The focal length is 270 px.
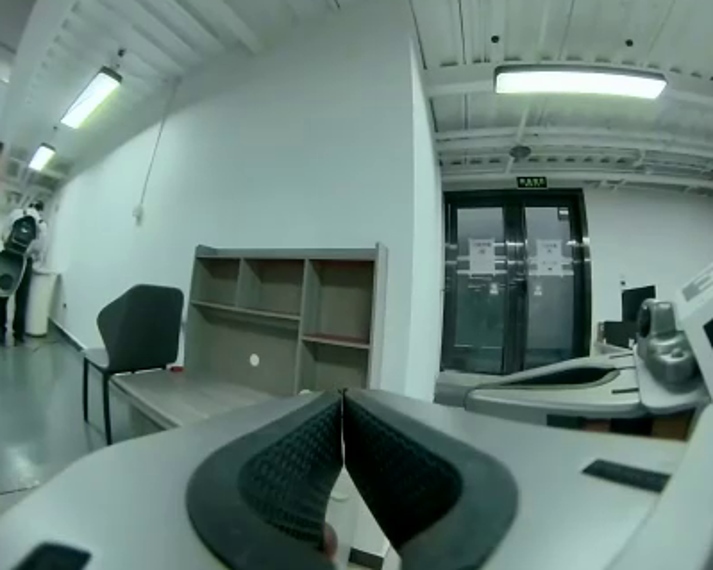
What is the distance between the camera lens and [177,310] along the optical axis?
46.30 inches

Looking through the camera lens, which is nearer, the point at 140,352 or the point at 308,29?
the point at 140,352

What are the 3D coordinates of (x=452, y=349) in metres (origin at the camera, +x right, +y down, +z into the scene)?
(1.247, 0.842, 3.407)

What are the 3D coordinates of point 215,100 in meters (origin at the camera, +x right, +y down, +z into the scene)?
(-0.937, -1.226, 1.415)

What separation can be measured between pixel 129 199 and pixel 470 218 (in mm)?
3799

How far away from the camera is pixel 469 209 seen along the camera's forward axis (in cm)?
342.8

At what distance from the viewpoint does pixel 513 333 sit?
318.7cm

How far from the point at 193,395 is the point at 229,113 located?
5.098 feet

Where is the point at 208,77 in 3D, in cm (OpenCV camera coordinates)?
(-109.4, -153.7, 149.0)

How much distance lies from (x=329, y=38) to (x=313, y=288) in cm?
139.5

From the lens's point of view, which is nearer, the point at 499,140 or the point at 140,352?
the point at 140,352

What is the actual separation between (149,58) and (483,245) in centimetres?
409.3

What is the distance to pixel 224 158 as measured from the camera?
1.313m

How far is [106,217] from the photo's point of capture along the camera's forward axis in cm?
183.6

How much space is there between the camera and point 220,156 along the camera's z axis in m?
1.328

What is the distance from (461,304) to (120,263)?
12.001 feet

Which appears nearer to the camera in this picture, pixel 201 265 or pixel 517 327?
pixel 201 265

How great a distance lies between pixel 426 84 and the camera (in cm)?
164.1

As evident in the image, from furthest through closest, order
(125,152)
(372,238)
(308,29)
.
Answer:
(125,152) → (308,29) → (372,238)

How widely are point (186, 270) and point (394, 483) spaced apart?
1.593 meters

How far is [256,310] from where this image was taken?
3.412 feet

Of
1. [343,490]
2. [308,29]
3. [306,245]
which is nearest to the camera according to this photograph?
[343,490]

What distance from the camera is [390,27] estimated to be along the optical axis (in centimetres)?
102.6
